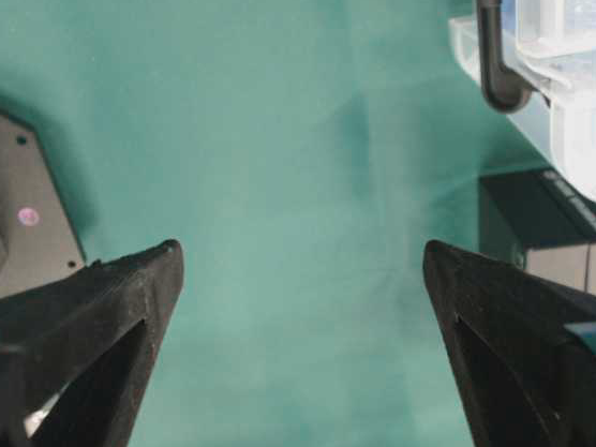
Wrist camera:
Give me the depth of the surface at <32, 376>. Answer: Somewhere near 9.3 cm.
camera-to-surface at <407, 351> minus camera-to-surface at <390, 142>? Answer: I'd say 7.5 cm.
Which is nearer to the camera, would you say: the surface at <215, 215> or the surface at <533, 259>? Answer: The surface at <533, 259> is the nearer one.
In this image, which is closer: the surface at <552, 124> or the surface at <446, 41>? Answer: The surface at <552, 124>.
